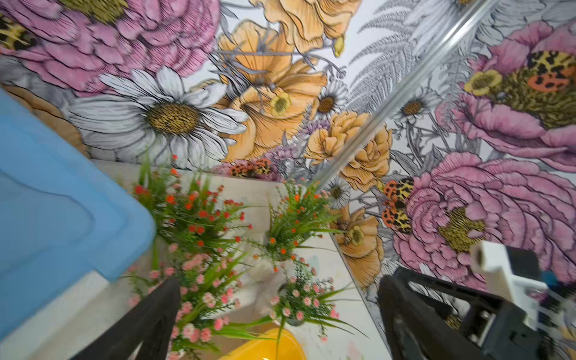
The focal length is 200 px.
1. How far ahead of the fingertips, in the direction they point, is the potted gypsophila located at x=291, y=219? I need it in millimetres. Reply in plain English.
To be level with the potted gypsophila located at x=291, y=219, the gripper must still advance 276 millimetres.
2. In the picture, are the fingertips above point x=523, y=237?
No.
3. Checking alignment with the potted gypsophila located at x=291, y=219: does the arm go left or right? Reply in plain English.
To line up with the potted gypsophila located at x=291, y=219, the gripper must shift right.
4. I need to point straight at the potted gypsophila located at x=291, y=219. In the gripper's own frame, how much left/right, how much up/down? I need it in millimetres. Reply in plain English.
To line the gripper up with the potted gypsophila located at x=291, y=219 in its own frame, it should move 19 millimetres right and 183 millimetres down.
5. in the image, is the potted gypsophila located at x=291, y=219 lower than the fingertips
No.
